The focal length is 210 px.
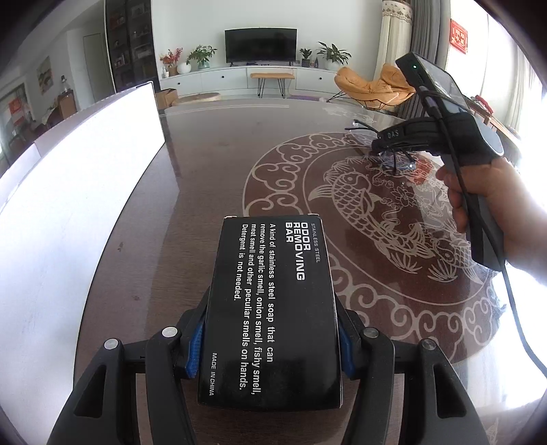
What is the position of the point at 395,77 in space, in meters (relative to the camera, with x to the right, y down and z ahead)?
(1.316, -1.668, 1.408)

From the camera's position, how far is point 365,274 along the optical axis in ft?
0.424

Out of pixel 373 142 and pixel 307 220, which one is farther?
pixel 373 142

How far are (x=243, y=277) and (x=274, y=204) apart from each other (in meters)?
0.086

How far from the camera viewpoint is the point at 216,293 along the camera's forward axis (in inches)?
3.73

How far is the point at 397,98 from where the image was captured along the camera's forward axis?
1.290 metres

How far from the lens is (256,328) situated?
8.3 centimetres

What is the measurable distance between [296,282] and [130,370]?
8.5 centimetres

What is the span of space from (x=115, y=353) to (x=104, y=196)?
0.466 ft

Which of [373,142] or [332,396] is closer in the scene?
[332,396]

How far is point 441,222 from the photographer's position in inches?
6.38

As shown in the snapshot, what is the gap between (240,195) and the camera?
17.7 centimetres

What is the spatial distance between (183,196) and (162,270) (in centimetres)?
7.6

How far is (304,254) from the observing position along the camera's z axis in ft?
0.354

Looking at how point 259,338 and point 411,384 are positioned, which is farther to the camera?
point 259,338

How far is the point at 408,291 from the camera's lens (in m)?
0.120

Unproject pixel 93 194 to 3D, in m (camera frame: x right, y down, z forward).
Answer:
(-0.141, -0.035, 0.124)

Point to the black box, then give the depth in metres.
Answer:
(273,308), 0.089 metres
